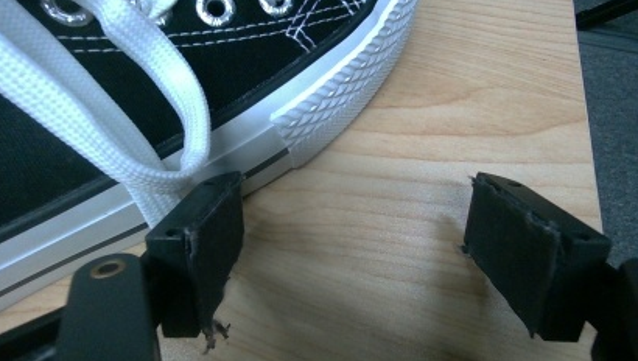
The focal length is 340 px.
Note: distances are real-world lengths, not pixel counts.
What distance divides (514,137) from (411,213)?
52 millimetres

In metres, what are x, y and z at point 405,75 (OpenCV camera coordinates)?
(0.036, -0.043, 0.139)

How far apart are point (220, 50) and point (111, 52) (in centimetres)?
2.6

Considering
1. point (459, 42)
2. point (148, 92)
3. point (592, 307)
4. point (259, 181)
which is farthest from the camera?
point (459, 42)

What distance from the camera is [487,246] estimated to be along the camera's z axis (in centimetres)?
8.2

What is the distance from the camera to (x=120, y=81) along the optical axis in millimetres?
82

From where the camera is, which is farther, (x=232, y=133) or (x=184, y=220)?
(x=232, y=133)

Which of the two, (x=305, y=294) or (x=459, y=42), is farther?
(x=459, y=42)

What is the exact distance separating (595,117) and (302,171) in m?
1.094

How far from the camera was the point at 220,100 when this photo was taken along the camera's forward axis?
9.1cm

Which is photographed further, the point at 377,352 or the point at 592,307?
the point at 377,352

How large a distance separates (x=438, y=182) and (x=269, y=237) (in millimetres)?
60

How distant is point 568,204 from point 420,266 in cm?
5.7

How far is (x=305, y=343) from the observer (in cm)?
9.4

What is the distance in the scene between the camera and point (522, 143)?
4.87 inches

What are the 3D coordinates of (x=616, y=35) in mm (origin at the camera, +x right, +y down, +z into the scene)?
(943, -461, 1057)

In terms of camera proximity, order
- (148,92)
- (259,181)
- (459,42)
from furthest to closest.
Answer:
(459,42), (259,181), (148,92)

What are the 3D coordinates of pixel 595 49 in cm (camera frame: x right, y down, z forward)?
(85.1, -40.6, 102.7)

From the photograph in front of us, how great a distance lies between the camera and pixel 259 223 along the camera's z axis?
0.110 meters

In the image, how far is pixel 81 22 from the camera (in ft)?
0.254

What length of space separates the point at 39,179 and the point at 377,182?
0.304 feet

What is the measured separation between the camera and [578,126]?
0.417 feet

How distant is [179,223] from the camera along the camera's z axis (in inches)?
2.51
